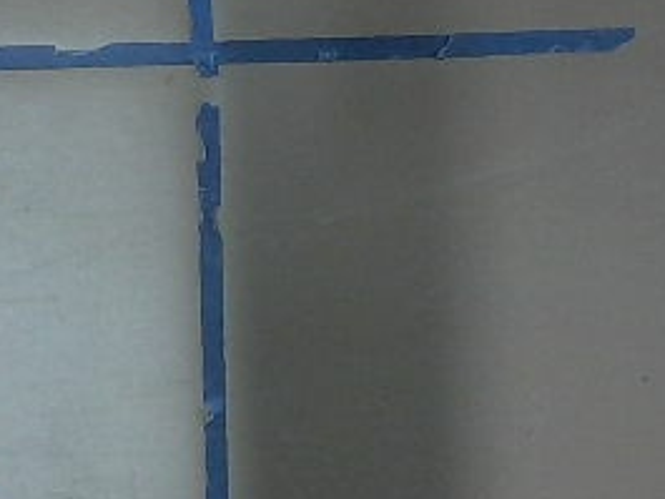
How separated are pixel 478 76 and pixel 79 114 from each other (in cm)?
17.3

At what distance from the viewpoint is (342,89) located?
0.501 m

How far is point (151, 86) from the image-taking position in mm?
490

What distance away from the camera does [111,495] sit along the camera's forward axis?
0.523 meters

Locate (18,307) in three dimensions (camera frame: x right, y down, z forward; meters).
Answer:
(-0.137, 0.025, 0.501)

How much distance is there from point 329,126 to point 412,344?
105mm

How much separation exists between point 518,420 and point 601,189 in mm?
110

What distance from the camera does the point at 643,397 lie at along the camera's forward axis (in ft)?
1.796

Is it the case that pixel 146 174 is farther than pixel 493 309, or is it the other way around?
pixel 493 309

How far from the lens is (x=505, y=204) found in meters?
0.521

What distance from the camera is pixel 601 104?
518 millimetres

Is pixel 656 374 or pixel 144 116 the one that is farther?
pixel 656 374

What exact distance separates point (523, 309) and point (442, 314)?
3.6cm

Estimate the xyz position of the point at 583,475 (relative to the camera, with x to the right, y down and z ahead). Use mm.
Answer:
(113, 102, 551)

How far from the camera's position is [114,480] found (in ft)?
1.711

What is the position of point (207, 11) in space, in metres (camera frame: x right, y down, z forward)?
(-0.053, -0.102, 0.487)

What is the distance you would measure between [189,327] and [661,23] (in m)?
0.245

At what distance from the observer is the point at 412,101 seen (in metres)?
0.506

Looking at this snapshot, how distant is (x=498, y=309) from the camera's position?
1.739 feet
